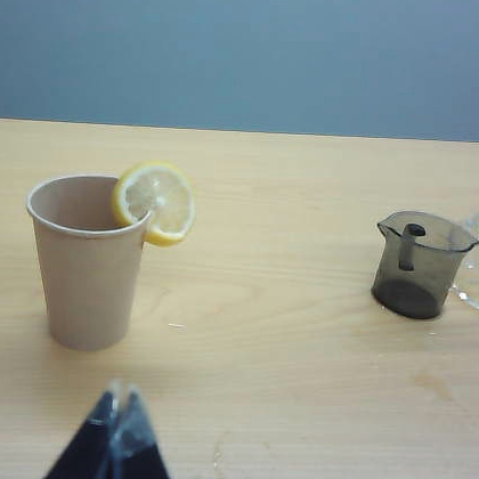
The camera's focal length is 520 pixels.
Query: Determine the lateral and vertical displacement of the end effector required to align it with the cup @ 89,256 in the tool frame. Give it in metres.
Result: 0.037 metres to the left and 0.083 metres down
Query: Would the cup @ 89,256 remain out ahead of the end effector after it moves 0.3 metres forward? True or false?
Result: false
